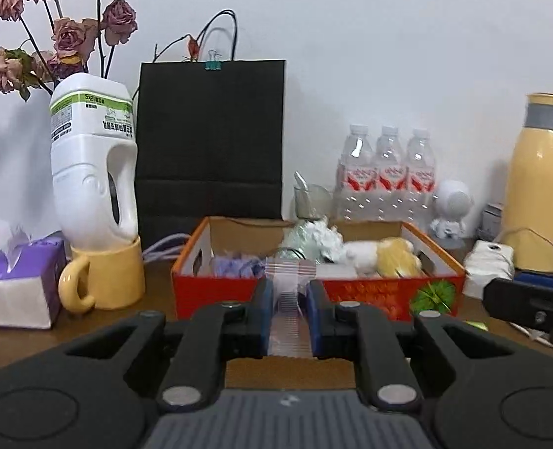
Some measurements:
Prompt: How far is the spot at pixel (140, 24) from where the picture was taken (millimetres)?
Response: 619

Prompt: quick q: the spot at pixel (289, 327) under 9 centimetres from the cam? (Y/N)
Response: N

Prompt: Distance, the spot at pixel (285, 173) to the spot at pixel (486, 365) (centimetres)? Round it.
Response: 66

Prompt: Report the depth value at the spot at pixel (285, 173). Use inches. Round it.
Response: 28

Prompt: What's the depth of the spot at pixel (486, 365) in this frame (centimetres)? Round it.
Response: 6

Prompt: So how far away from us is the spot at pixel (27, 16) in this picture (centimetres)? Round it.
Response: 58

